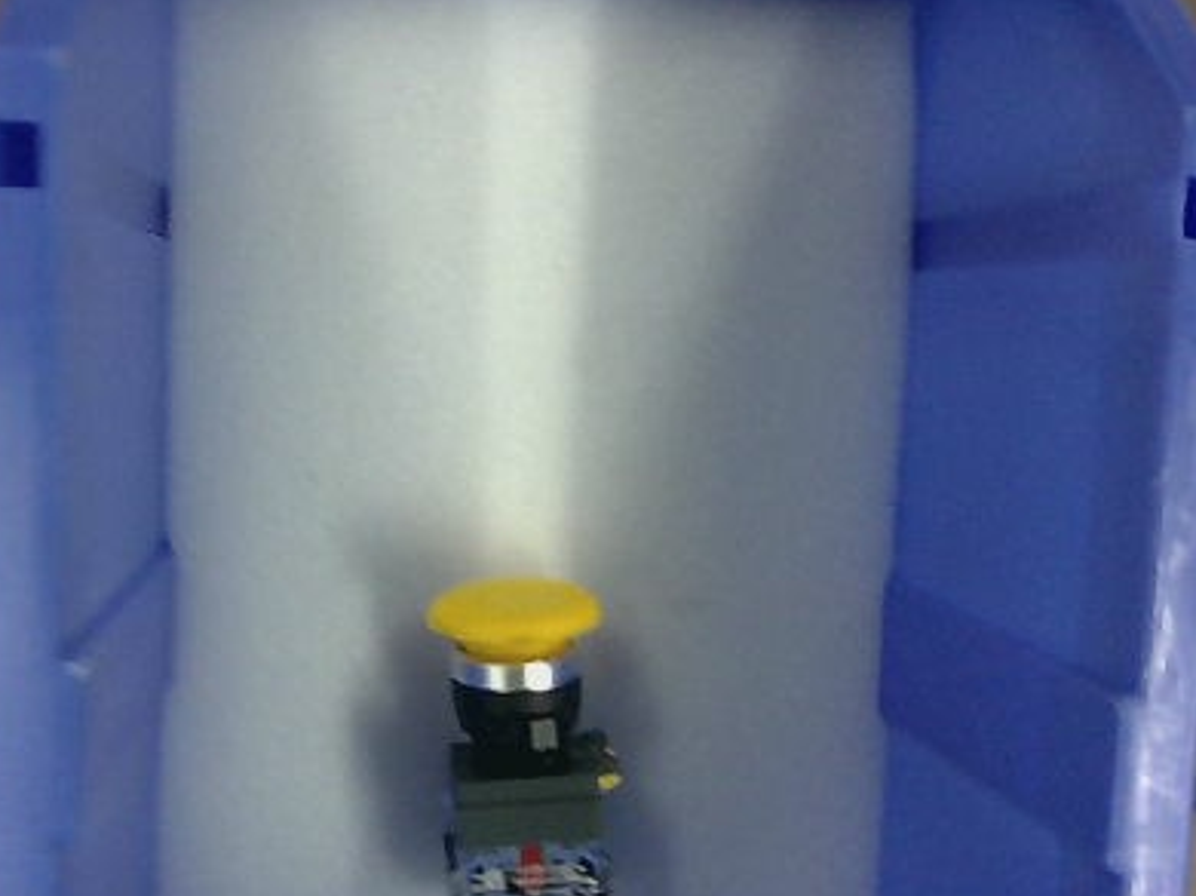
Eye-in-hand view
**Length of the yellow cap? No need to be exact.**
4 centimeters

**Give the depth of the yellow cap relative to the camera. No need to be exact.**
32 centimeters

